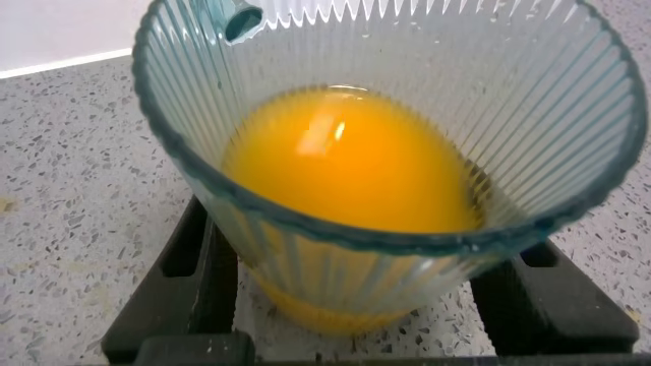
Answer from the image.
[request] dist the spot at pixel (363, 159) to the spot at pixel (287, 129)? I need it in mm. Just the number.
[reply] 27
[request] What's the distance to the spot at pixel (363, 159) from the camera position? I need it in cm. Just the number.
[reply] 10.9
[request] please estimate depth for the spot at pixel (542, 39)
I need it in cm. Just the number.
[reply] 7.7
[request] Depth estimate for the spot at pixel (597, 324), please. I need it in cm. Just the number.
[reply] 6.2
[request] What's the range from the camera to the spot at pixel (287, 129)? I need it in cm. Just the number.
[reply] 11.0
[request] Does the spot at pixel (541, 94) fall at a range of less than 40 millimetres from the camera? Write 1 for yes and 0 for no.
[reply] 0
